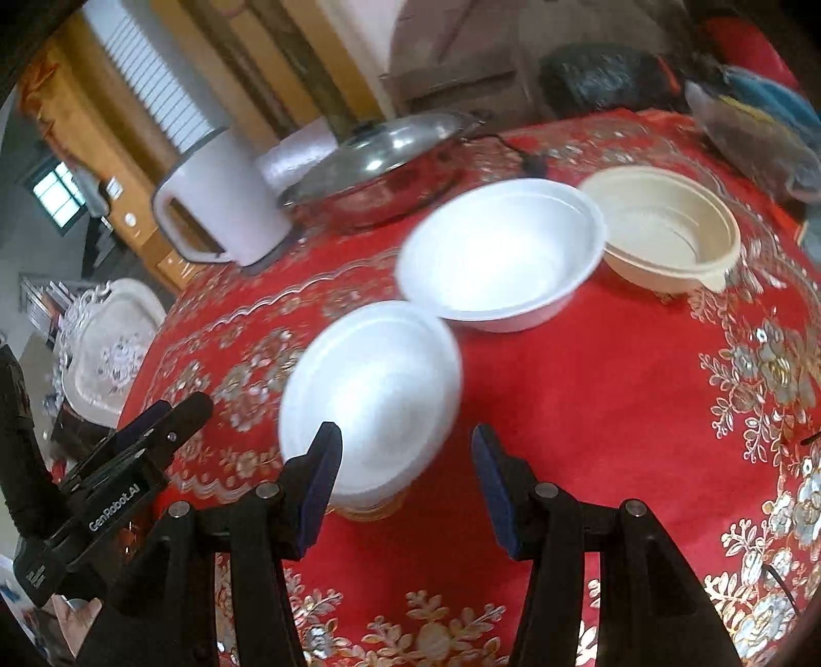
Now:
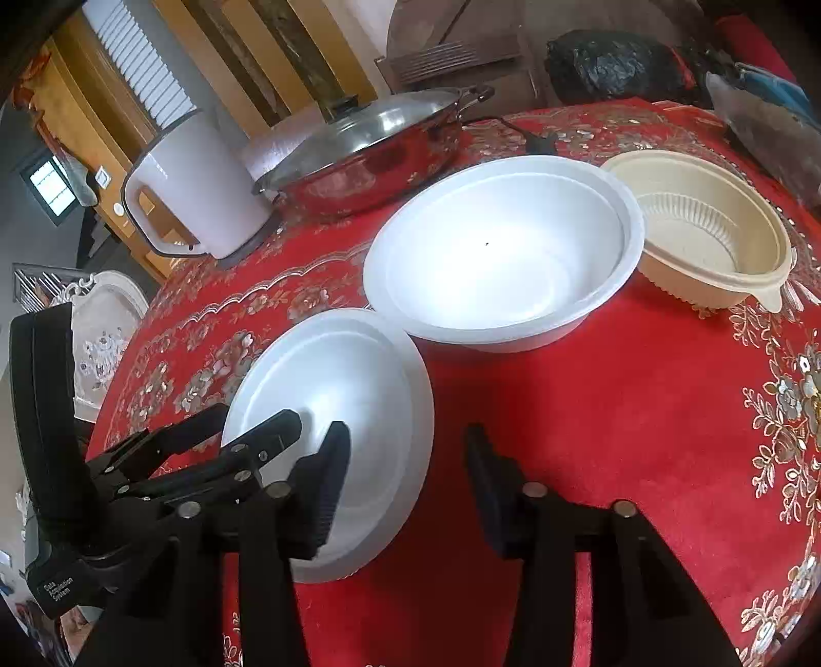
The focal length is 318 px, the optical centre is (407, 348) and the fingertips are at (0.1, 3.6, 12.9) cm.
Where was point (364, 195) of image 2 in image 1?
[381, 210]
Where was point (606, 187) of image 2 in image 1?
[582, 204]
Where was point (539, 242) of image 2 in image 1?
[532, 247]
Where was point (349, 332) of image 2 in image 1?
[391, 320]
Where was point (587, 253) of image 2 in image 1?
[567, 255]
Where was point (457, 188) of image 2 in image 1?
[466, 205]
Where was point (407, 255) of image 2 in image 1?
[429, 261]
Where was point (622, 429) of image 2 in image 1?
[599, 392]
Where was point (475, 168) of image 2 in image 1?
[480, 190]
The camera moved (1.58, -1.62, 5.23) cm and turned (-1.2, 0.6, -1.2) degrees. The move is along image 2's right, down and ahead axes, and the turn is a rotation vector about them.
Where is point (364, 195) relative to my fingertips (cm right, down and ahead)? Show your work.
Match in image 1: (381, 210)
Lens distortion: too large to triangulate
Estimated depth ≈ 29.9 cm
Right of the camera ≈ -4.4 cm
Down from the camera ≈ -15.8 cm
Offset = (right, down, depth) − fingertips = (-4.4, -15.8, 29.9) − (0.1, 3.6, 12.9) = (-4.5, -19.4, 17.0) cm
Between the fingers? no
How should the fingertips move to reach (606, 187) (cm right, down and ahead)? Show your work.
Match in image 1: (582, 204)
Lens distortion: too large to triangulate
Estimated depth ≈ 13.3 cm
Right of the camera ≈ 11.0 cm
Down from the camera ≈ -8.9 cm
Offset = (right, down, depth) − fingertips = (11.0, -8.9, 13.3) − (0.1, 3.6, 12.9) = (10.9, -12.5, 0.4) cm
Between the fingers? no
